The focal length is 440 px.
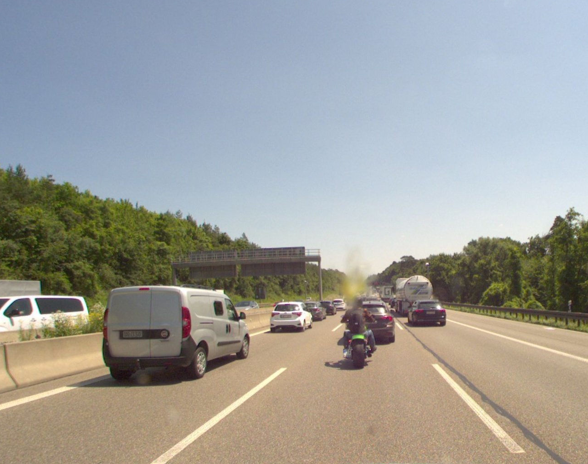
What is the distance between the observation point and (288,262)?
65.0 m

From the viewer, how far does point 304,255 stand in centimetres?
6506

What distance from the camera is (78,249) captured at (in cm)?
5747

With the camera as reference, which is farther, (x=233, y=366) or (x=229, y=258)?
(x=229, y=258)

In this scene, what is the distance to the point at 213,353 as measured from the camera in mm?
9843

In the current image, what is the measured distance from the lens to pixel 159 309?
351 inches

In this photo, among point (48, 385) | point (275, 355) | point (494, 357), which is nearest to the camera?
point (48, 385)

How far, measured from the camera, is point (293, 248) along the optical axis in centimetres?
6655

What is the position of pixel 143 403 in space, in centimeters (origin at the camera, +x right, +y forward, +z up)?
(-230, 718, -268)

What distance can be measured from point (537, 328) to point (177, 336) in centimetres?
1721

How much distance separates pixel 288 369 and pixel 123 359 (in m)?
3.28

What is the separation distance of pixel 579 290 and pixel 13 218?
5801 cm

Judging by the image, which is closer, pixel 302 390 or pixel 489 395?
pixel 489 395

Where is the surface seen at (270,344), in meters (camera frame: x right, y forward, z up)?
(-0.76, 16.09, -4.05)

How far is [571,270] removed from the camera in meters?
39.7

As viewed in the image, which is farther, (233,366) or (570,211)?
(570,211)

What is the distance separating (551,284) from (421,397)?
47.4 meters

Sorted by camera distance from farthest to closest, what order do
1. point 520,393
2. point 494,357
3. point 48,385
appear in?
point 494,357 > point 48,385 > point 520,393

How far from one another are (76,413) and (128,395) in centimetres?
98

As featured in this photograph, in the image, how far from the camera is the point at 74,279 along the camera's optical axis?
188 feet

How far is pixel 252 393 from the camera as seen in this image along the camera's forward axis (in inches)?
285

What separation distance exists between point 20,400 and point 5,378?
1129 mm

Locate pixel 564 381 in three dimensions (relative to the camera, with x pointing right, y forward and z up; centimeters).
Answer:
(481, 685, -258)
